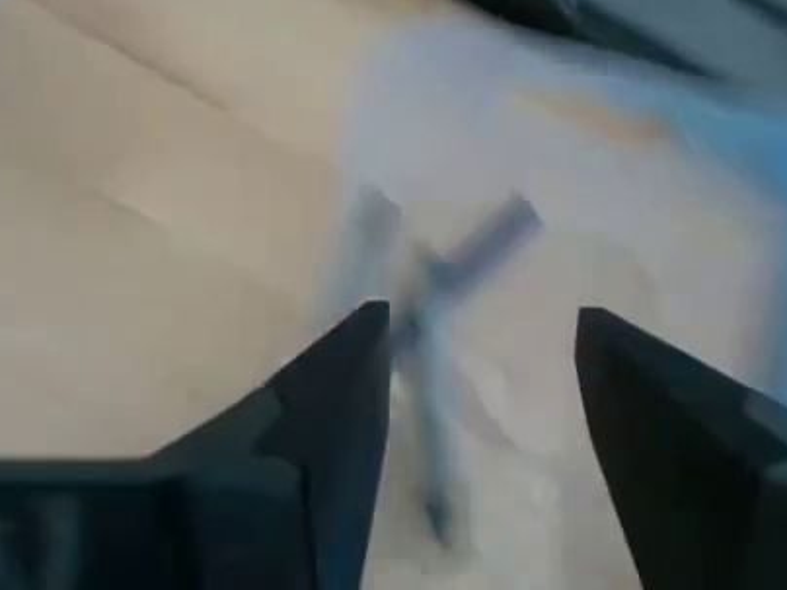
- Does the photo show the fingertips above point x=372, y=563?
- Yes.
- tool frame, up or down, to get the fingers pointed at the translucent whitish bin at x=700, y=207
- It's down.
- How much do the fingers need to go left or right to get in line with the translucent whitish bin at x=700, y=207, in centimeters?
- 10.9 cm right, more or less.
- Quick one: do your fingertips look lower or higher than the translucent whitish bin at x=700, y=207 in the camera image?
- The fingertips are lower in the camera image.
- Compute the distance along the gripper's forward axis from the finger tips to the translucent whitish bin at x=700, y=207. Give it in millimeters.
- Around 159 mm to go.
